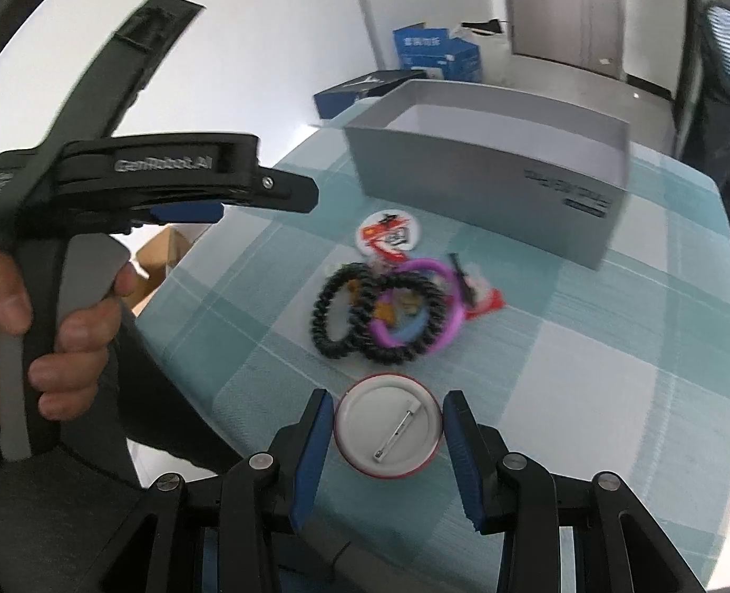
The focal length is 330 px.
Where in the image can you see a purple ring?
[458, 307]

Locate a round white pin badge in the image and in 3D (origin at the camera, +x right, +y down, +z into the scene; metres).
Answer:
(389,426), at (0.009, 0.048, 0.114)

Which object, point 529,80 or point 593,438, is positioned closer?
point 593,438

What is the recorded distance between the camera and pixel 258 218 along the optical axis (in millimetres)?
270

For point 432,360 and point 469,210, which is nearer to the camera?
point 432,360

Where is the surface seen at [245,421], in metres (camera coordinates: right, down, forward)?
(-0.069, 0.069, 0.165)

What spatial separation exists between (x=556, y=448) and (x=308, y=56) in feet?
4.047

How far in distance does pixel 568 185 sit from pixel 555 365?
0.301 feet

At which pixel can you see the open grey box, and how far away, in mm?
[492,202], 178 mm

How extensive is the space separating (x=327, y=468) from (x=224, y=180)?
13.2cm

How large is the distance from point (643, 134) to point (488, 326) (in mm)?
1554

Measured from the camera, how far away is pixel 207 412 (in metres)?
0.176

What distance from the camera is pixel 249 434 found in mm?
160

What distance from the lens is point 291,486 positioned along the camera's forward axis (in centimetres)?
6.8

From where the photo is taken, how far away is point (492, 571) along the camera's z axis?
0.091 metres

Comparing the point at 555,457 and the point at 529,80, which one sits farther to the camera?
the point at 529,80

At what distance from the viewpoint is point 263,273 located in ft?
0.748

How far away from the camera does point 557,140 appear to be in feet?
0.642

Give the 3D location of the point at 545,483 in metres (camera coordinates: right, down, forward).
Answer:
(0.043, 0.045, 0.059)

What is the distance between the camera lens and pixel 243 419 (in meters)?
0.166
